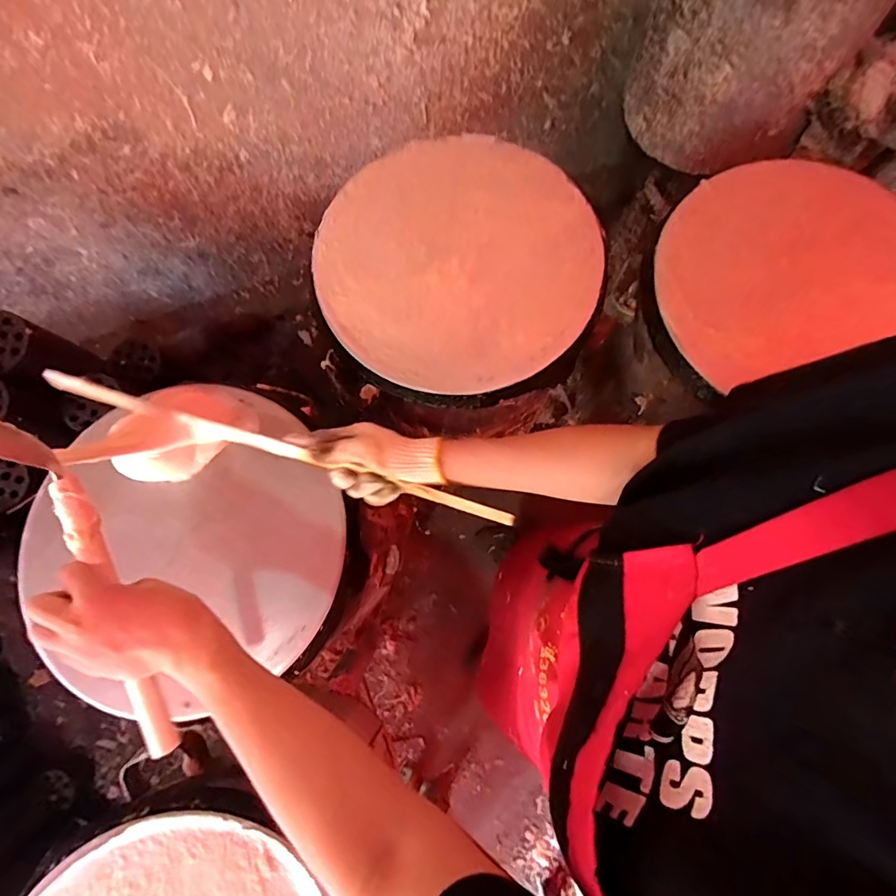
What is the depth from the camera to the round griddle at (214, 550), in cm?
57.2
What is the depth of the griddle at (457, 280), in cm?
64.7
